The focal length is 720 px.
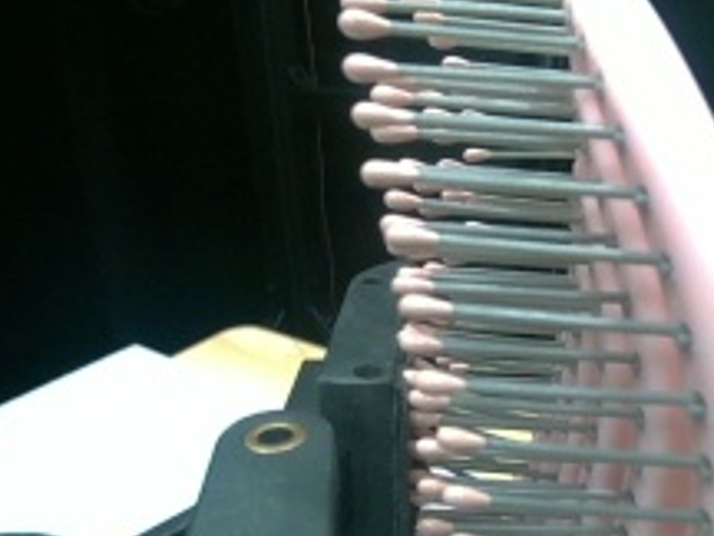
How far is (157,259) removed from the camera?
1.376m

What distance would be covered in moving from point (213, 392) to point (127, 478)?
9.5 centimetres

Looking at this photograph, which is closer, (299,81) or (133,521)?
(133,521)

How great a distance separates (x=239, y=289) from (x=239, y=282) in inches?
0.56

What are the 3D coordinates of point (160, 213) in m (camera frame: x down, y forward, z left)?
(-0.099, 1.363, 0.350)

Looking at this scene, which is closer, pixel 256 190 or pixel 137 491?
pixel 137 491

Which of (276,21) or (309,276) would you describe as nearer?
(276,21)

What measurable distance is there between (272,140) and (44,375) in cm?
55.9

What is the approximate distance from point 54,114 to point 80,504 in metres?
0.940

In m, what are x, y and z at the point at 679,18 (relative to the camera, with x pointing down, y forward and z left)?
(-0.522, 1.426, -0.672)

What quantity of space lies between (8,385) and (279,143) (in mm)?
603

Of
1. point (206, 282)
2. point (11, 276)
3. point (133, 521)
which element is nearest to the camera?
point (133, 521)

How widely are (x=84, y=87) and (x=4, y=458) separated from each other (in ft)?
2.972

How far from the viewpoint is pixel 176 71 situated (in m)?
1.322

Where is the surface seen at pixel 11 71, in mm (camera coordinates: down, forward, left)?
(-292, 1141, 506)

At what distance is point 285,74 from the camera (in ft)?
4.396

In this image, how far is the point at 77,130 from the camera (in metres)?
1.229

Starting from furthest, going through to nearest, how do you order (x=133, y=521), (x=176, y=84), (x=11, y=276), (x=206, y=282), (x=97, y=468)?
(x=206, y=282) → (x=176, y=84) → (x=11, y=276) → (x=97, y=468) → (x=133, y=521)

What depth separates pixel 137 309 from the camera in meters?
1.370

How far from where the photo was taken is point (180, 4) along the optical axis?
1297 mm

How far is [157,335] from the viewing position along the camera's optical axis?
55.54 inches

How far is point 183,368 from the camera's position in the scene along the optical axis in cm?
53.2

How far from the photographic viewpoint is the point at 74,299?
1286 mm
